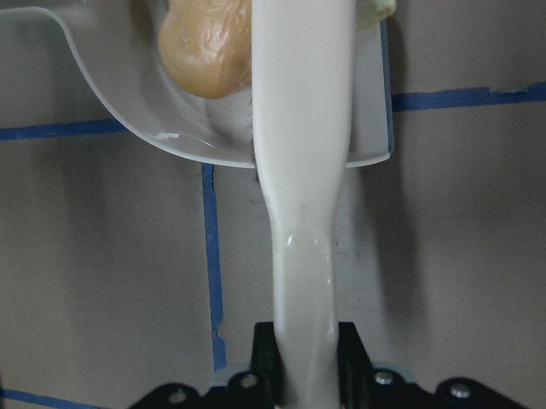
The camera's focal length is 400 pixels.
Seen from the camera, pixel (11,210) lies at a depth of 34cm.
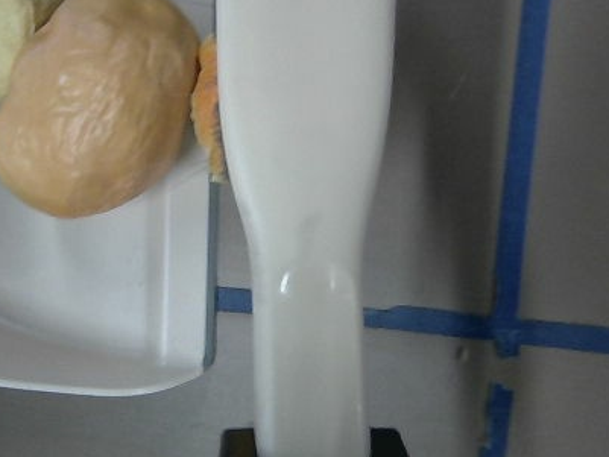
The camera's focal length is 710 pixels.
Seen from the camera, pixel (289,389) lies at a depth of 15cm.
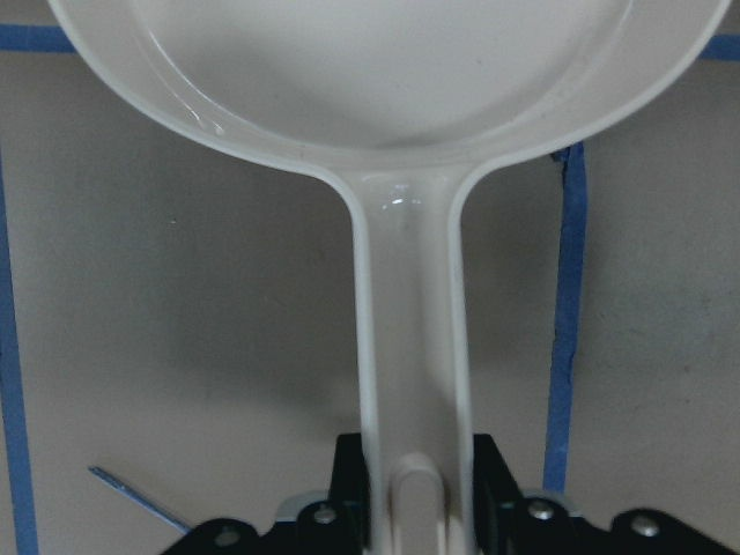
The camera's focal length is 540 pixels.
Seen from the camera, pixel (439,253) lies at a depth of 16cm.
